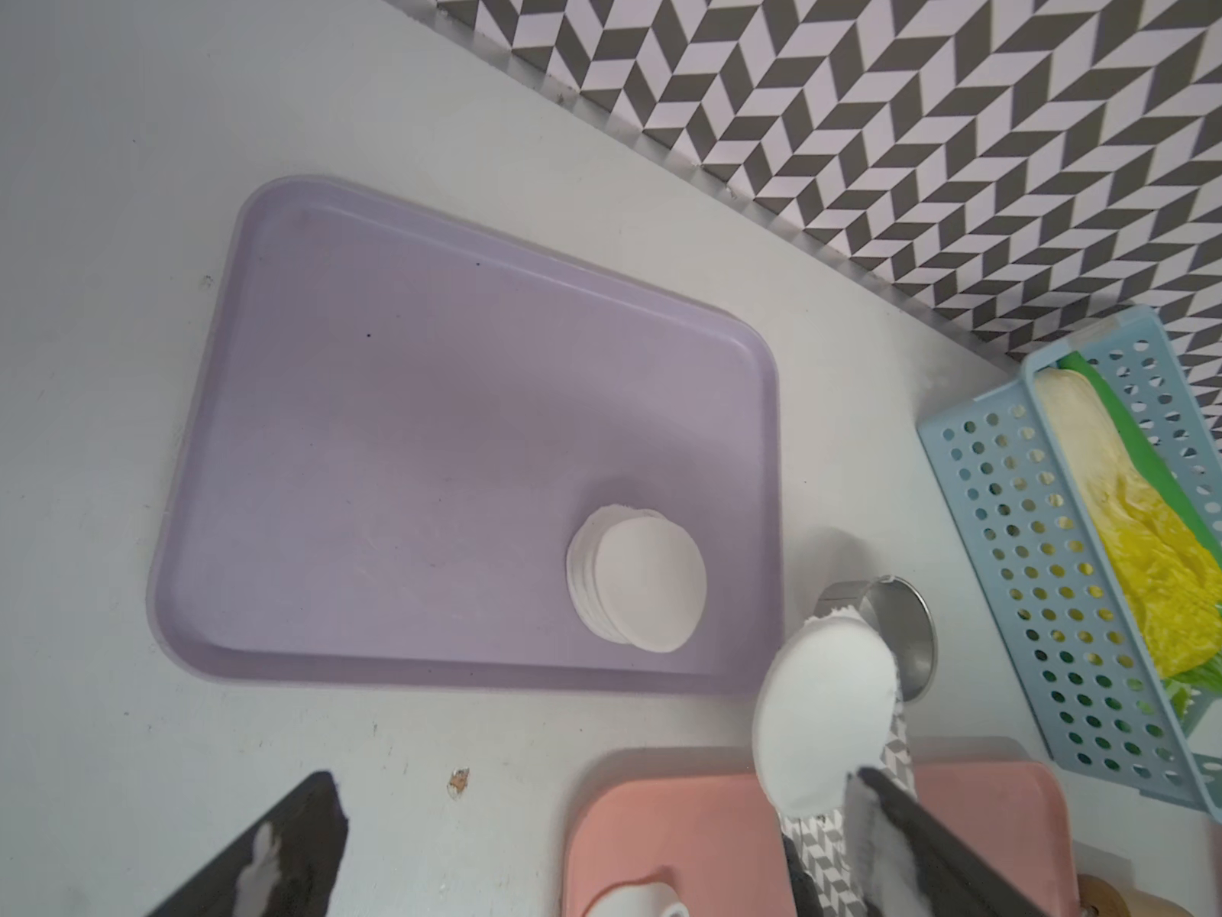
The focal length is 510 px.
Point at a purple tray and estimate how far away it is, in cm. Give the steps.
Location: (426, 436)
Opposite edges: (187, 425), (779, 445)
Span in pixels = √((779 − 187)² + (445 − 425)²) = 592 px
Real span ≈ 35.7 cm
Depth = focal length × real span ÷ span in pixels = 510 × 35.7 ÷ 592 = 30.8 cm
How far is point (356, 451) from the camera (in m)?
0.265
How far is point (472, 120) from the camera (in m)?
0.346
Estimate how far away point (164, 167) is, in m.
0.264
